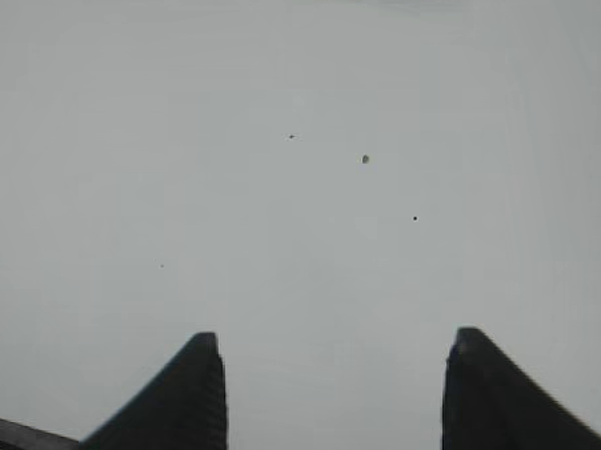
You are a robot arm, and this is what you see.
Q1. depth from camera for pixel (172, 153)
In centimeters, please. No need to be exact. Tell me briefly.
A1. From the viewpoint of this photo, pixel (172, 153) is 50 centimeters away.

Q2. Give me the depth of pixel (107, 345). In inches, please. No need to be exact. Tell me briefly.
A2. From the viewpoint of this photo, pixel (107, 345) is 18 inches away.

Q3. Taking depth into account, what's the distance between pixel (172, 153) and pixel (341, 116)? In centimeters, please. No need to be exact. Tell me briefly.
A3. Measured point to point, pixel (172, 153) and pixel (341, 116) are 13 centimeters apart.

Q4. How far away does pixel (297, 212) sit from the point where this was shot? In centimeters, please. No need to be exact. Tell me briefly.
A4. From the lens, pixel (297, 212) is about 47 centimeters away.

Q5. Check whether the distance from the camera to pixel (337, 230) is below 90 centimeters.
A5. yep

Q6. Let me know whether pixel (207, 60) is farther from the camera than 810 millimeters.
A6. nope

